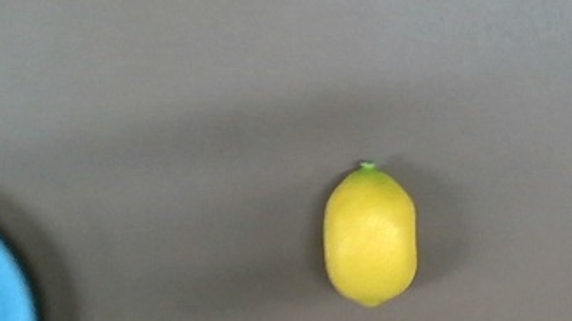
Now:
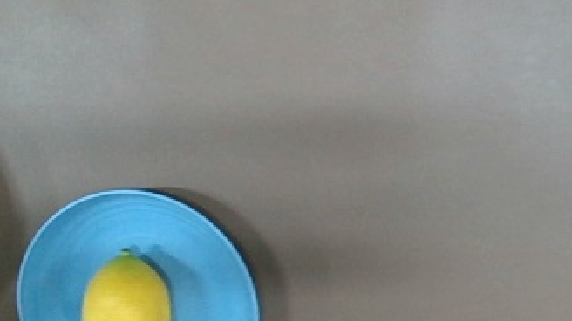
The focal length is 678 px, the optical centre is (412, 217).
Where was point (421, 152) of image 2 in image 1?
[178, 82]
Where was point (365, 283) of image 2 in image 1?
[149, 243]
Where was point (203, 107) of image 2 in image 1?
out of view
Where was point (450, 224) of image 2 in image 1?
[230, 160]
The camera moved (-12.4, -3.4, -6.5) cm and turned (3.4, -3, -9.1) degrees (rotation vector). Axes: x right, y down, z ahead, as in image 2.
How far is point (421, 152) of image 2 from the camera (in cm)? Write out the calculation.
Same point in image 1: (178, 82)
Lens distortion: small
Without the rotation = (178, 82) rotated by (-3.4, 3, 9.1) degrees = (240, 94)
Shift in x = 240 - 421 = -181 px
Pixels from centre = 240 - 412 = -172 px
Depth = (focal length * move right - pixels from centre * move ahead) / shift = (678 * (-12.4) - (-172) * (-6.5)) / (-181) = (-8407.2 - 1118) / (-181) = -9525.2 / (-181) = 52.6 cm
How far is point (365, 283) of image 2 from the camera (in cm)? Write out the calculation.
Same point in image 1: (149, 243)
Lens distortion: small
Without the rotation = (149, 243) rotated by (-3.4, 3, 9.1) degrees = (184, 244)
Shift in x = 184 - 365 = -181 px
Pixels from centre = 184 - 412 = -228 px
Depth = (focal length * move right - pixels from centre * move ahead) / shift = (678 * (-12.4) - (-228) * (-6.5)) / (-181) = (-8407.2 - 1482) / (-181) = -9889.2 / (-181) = 54.6 cm
